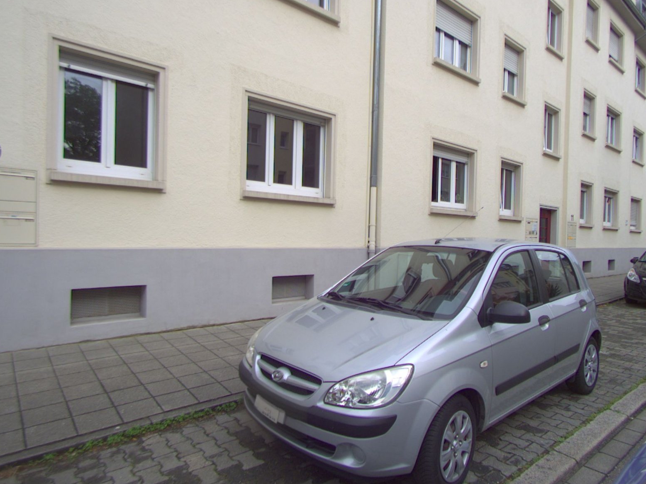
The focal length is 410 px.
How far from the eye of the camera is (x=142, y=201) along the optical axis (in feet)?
17.3

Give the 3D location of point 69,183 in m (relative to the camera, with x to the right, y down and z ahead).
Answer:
(-2.92, -0.65, 4.77)

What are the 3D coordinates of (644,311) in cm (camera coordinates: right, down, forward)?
(677, 142, 862)

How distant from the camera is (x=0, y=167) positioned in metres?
4.36

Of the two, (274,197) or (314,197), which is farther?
(314,197)

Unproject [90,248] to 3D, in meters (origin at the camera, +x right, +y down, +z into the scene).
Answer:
(-2.72, 0.07, 4.85)

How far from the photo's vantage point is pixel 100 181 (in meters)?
4.90

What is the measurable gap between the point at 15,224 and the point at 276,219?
3299mm

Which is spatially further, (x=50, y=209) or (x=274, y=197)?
(x=274, y=197)

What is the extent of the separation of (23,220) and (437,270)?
4.49 meters

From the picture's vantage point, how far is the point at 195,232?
571cm

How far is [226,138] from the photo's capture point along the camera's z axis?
19.6ft

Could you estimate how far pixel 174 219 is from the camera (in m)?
5.53

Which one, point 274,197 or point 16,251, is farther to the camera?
point 274,197

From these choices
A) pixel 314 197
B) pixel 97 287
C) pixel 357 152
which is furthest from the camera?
pixel 357 152

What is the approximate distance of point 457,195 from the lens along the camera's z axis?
32.5 ft

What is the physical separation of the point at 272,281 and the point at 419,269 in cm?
268

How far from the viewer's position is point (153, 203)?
5355 mm

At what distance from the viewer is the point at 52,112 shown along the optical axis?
4617 millimetres

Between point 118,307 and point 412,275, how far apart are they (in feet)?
12.1

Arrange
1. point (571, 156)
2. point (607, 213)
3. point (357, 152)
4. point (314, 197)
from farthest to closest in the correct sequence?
point (607, 213) → point (571, 156) → point (357, 152) → point (314, 197)

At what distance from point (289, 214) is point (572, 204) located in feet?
36.3

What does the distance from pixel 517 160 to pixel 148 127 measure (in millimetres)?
9355
